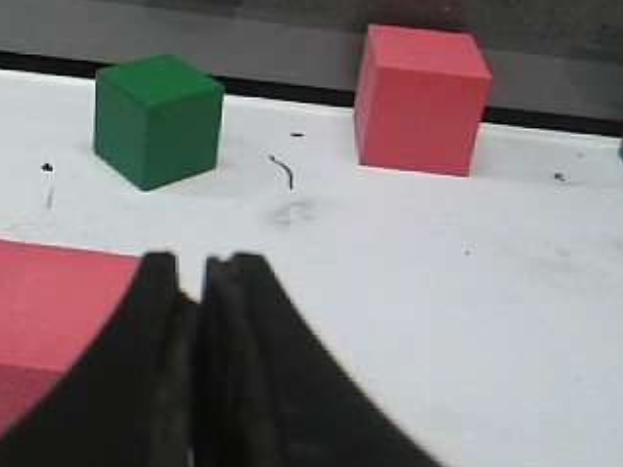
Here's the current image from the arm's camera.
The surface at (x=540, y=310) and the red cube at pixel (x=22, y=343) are 243 millimetres apart.
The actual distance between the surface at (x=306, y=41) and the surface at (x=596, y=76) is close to 171 millimetres.
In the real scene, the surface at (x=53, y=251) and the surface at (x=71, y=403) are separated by 248 millimetres, point to point.
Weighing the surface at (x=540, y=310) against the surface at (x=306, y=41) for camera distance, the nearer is the surface at (x=540, y=310).
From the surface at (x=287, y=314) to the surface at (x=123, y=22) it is 481 millimetres.
